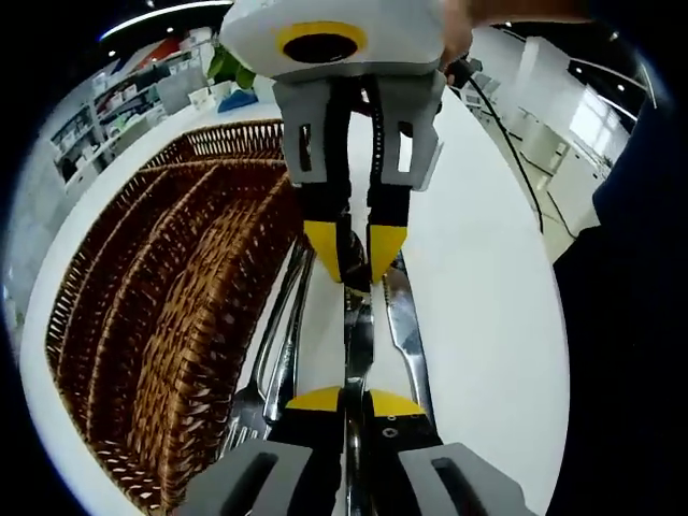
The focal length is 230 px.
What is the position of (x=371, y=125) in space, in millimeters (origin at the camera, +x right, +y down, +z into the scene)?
(23, -260, 317)

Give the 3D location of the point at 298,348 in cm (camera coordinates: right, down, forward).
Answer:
(-3.6, 4.2, 13.0)

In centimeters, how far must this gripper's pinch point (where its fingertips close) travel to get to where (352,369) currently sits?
0.2

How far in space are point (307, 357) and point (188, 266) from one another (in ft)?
0.400

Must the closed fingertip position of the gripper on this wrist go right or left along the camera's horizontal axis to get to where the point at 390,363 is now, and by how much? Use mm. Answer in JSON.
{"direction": "right", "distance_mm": 23}

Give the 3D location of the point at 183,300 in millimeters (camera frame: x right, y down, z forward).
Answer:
(-128, 15, 131)

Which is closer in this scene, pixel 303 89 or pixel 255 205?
pixel 303 89

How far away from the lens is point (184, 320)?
0.407ft

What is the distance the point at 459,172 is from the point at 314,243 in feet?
0.772

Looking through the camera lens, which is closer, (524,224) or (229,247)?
(229,247)

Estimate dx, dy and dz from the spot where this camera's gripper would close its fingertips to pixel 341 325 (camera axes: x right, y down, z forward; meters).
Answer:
(-0.008, -0.022, 0.016)

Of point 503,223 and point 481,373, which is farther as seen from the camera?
point 503,223

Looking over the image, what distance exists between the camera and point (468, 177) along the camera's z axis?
0.821ft

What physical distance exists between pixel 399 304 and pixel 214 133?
31.3cm

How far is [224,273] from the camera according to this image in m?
0.095

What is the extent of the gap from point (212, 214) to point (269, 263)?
3.57 inches

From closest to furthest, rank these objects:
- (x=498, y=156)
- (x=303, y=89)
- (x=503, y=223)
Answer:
(x=303, y=89) < (x=503, y=223) < (x=498, y=156)

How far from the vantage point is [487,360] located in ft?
0.433

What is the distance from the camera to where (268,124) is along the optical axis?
20.3 centimetres

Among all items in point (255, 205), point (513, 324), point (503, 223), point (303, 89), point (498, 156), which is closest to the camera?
point (303, 89)

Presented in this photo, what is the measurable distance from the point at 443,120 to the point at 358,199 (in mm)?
380

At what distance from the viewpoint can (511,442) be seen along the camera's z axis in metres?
0.099

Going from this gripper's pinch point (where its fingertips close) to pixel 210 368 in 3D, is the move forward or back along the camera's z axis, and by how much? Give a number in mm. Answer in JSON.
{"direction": "back", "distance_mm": 38}

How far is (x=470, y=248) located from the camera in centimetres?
18.3

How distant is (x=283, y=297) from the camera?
0.146 metres

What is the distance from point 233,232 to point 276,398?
13.2 cm

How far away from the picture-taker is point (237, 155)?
0.776 ft
